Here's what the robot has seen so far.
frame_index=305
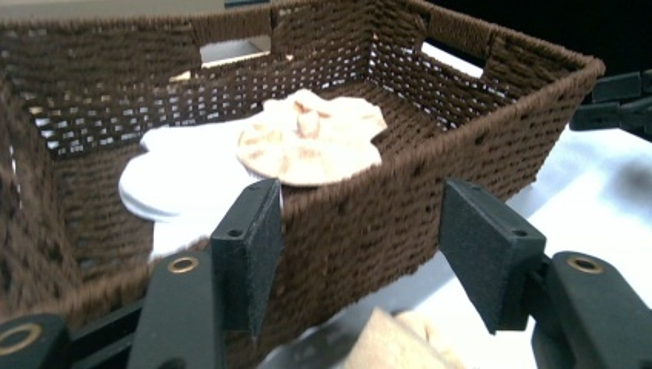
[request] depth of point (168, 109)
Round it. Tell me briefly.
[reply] Roughly 33 cm.
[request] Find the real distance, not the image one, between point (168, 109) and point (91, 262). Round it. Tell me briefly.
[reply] Somewhere around 16 cm.
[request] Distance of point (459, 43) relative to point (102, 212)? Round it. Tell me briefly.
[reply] I'd say 36 cm.
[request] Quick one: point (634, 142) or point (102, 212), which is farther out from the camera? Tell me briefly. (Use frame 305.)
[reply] Point (634, 142) lies farther out.
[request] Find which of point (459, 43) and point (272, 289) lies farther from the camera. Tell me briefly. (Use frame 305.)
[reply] My answer is point (459, 43).
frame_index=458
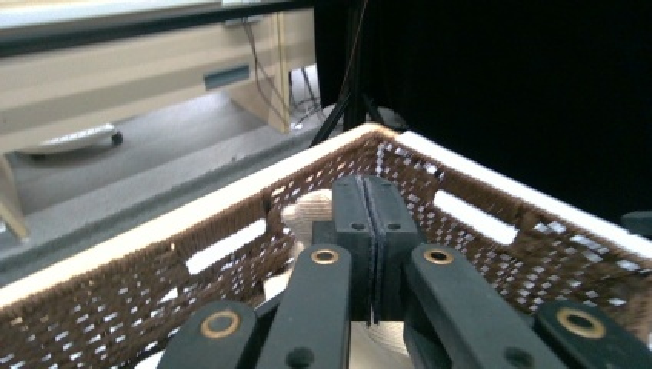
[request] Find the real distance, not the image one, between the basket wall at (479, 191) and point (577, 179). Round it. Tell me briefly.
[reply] They're about 104 cm apart.
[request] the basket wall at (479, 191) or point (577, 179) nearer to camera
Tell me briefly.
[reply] It's the basket wall at (479, 191).
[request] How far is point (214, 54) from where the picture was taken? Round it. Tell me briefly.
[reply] It's about 139 cm away.
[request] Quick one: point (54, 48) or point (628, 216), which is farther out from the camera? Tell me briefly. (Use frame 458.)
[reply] Probably point (54, 48).
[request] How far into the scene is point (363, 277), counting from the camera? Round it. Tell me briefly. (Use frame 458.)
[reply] Maybe 8 cm.
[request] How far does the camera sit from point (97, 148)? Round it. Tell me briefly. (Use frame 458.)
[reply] Point (97, 148) sits about 170 cm away.
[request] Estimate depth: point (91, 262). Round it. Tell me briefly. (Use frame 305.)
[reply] Roughly 23 cm from the viewpoint.
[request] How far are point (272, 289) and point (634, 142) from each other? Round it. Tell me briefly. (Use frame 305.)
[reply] I get 50 cm.
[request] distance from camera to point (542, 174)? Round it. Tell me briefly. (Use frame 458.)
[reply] Roughly 117 cm from the viewpoint.
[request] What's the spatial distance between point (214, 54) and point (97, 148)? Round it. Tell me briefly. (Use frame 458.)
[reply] Around 85 cm, point to point.
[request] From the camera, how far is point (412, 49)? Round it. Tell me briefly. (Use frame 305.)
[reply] About 39 cm from the camera.
